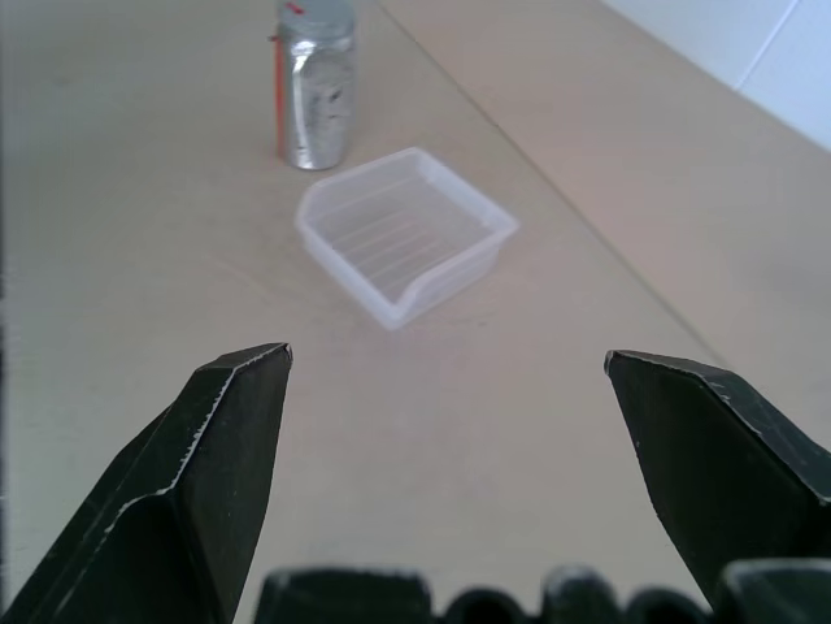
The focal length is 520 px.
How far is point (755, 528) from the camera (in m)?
0.065
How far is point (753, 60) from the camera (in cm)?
65.6
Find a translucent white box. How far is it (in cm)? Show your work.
Position in the image: (396, 226)
Edge pixels: (347, 171), (463, 287)
Size in the image = sqrt((463 - 347)**2 + (287 - 171)**2) = 164 px
True size ~ 10.9 cm
Distance = focal length * true size / size in the image = 520 * 10.9 / 164 = 34.6 cm
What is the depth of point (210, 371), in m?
0.077
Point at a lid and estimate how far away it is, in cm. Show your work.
Position in the image: (313, 18)
Edge pixels: (278, 19), (353, 19)
Size in the image = 353 - 278 = 75 px
True size ~ 4.9 cm
Distance = focal length * true size / size in the image = 520 * 4.9 / 75 = 34.0 cm
